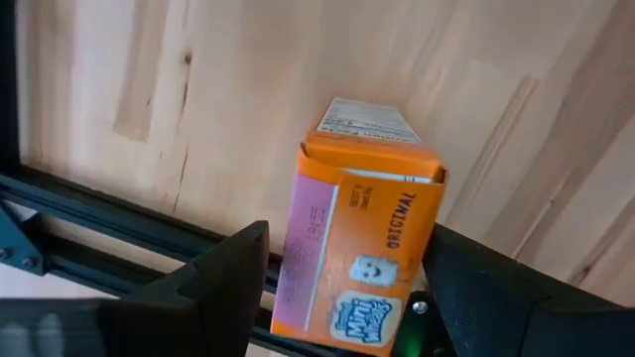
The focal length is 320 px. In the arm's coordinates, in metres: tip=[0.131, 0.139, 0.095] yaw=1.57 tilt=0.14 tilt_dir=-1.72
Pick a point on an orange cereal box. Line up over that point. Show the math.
Orange cereal box: at (362, 268)
Going straight down, the gripper lands at: (349, 237)
Error right in the picture ~ 0.004 m
Error up in the picture ~ 0.000 m
Picture right, in the arm's axes = (cos(yaw), sin(yaw)) = (cos(1.57), sin(1.57)) = (0.001, 1.000)
Picture up, in the arm's axes = (-sin(yaw), cos(yaw)) = (-1.000, 0.001)
Move = error right * picture right + error up * picture up = 0.004 * (0.001, 1.000) + 0.000 * (-1.000, 0.001) = (0.000, 0.004) m
Target = tip + move = (0.131, 0.139) + (0.000, 0.004) = (0.131, 0.143) m
Length of the move = sqrt(0.000**2 + 0.004**2) = 0.004 m
Already lined up (within 0.02 m)? 0.004 < 0.02, so yes
